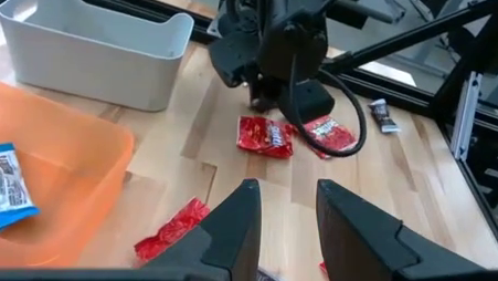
- Judging by the picture, is the gripper right of the red candy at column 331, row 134 or left of it?
- left
- In the direction the gripper is pointing, would moving 200 millimeters take the fingertips beyond the red wrapper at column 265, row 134?
- nope
- Hey, if I nudge the gripper 280 millimeters forward, are the fingertips going to end up past the red candy?
- nope
